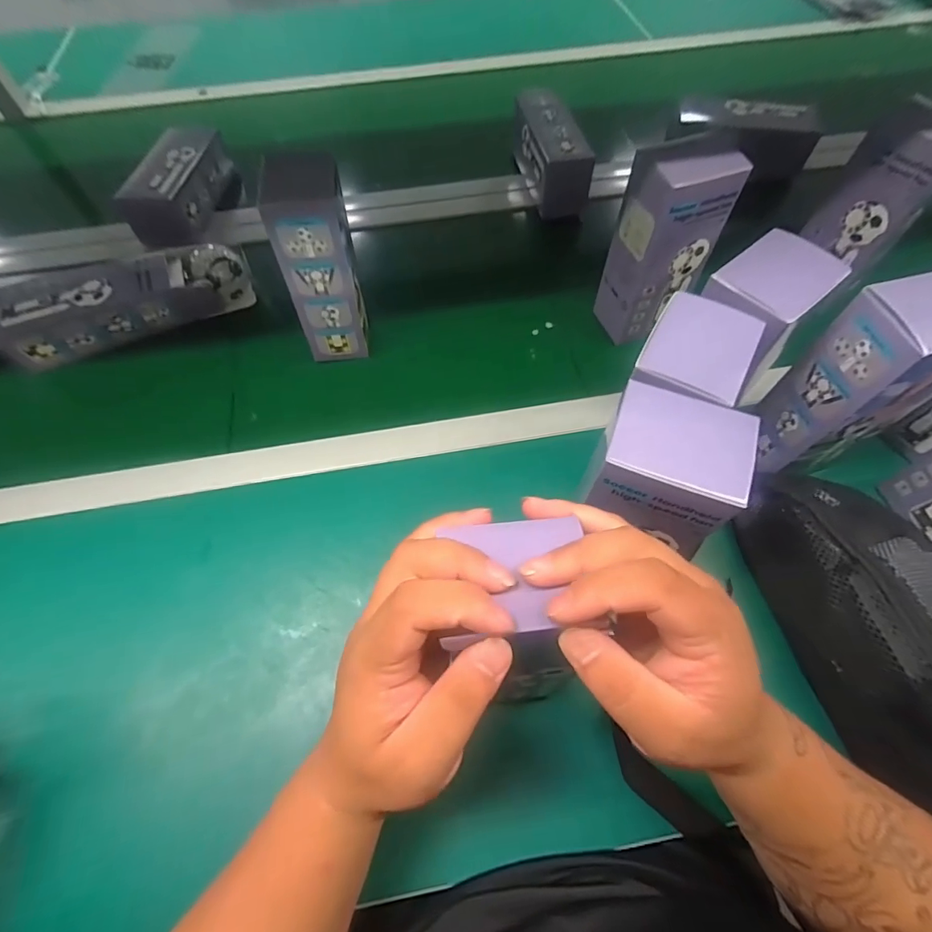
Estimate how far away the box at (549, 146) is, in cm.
68.1
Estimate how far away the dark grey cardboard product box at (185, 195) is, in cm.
68.0
